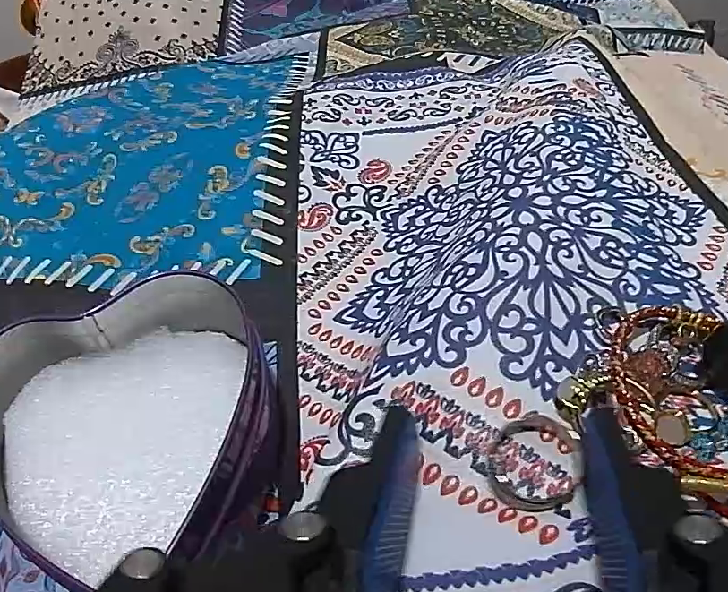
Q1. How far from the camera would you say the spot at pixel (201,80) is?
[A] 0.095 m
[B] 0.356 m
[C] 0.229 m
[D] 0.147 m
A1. B

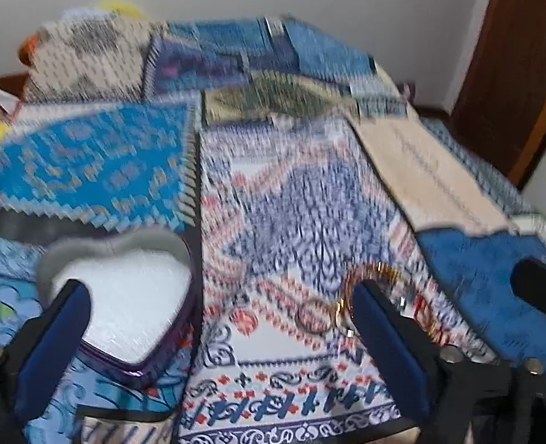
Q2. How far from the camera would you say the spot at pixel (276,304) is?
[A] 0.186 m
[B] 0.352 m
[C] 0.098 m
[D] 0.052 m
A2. A

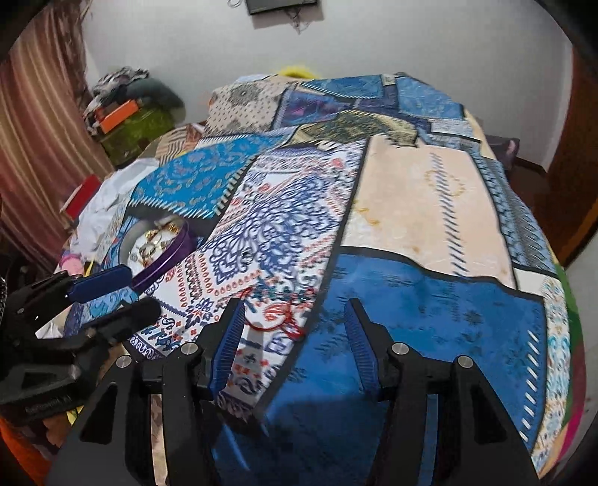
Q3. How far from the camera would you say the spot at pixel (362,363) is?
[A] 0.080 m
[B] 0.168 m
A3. A

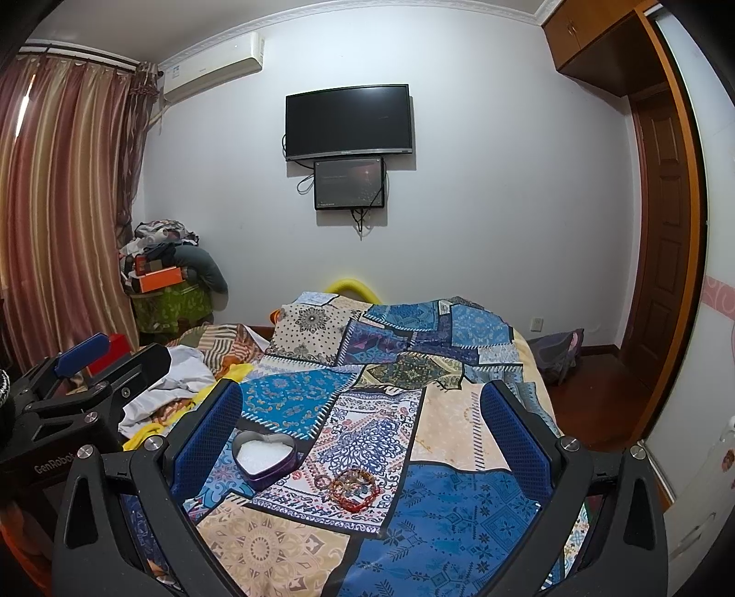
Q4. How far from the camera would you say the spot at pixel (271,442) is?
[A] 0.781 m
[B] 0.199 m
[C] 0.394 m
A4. C

